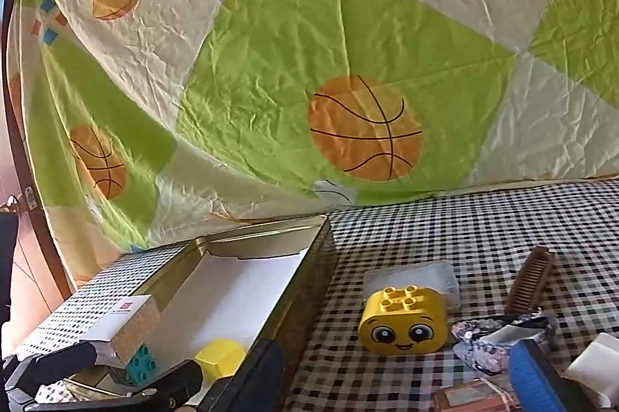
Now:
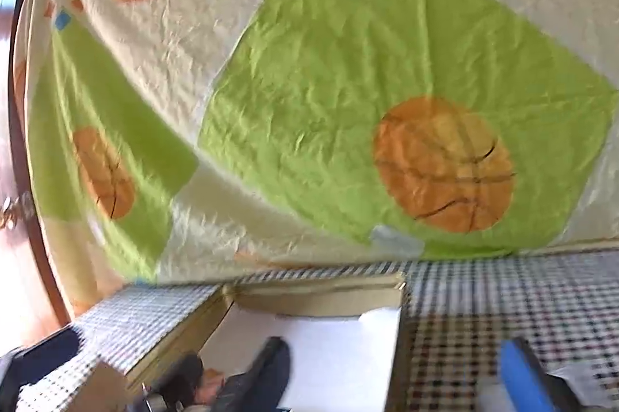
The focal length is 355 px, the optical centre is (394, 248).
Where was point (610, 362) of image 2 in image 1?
[484, 266]
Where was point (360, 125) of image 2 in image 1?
[297, 103]
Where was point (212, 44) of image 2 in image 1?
[181, 50]
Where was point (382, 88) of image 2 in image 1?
[312, 73]
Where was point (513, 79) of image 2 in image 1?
[416, 54]
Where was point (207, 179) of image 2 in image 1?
[185, 157]
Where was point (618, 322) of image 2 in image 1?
[502, 240]
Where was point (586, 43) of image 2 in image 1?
[481, 17]
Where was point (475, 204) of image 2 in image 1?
[392, 157]
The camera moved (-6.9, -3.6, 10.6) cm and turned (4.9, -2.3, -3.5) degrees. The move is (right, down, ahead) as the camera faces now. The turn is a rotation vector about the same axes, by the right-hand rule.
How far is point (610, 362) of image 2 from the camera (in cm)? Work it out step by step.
Match in image 1: (484, 266)
Lens distortion: too large to triangulate
Depth ≈ 23.0 cm
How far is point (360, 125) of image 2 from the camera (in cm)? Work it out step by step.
Match in image 1: (297, 103)
Lens distortion: too large to triangulate
Depth ≈ 37.3 cm
